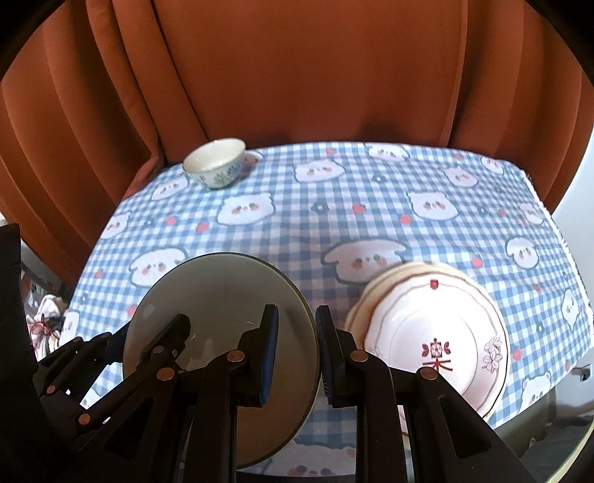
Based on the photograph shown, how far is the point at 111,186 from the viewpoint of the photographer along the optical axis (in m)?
0.47

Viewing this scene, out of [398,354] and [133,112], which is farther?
[133,112]

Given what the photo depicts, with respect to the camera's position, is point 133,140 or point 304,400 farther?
point 133,140

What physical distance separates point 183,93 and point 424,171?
542 millimetres

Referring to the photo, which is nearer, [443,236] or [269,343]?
[269,343]

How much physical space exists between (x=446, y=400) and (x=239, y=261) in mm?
120

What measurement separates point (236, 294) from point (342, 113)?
467mm

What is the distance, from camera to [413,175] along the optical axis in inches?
15.92

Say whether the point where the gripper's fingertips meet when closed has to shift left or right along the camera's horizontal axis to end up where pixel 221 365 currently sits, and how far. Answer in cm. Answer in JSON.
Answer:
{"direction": "left", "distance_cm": 2.6}

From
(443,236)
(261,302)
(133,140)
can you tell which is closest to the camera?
(261,302)

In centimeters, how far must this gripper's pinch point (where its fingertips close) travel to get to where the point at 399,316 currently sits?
13.4

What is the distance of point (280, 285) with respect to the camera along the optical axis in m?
0.12

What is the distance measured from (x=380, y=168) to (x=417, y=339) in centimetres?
34.6

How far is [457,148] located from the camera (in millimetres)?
449

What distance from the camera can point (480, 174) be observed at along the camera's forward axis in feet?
1.34

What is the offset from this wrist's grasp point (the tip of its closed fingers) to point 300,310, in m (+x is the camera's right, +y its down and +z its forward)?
(0.001, -0.010, -0.022)

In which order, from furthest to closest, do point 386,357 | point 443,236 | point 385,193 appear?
point 385,193 → point 443,236 → point 386,357

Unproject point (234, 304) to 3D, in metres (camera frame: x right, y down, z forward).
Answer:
(-0.037, 0.030, 0.132)

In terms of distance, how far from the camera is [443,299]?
0.21 m

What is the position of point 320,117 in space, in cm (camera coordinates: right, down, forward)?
(5.6, -30.3, 43.7)

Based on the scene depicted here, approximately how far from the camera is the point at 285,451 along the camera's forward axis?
17.1cm

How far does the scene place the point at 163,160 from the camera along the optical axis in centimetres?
48.7

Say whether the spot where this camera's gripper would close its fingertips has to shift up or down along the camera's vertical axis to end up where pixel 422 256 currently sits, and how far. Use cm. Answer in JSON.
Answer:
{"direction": "up", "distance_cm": 3.4}

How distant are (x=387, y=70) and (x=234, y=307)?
0.50 metres

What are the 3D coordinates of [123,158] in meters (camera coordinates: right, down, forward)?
(-0.484, -0.270, 0.466)

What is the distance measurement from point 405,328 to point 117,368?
1.247 feet

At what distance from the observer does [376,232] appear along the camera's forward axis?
326 mm
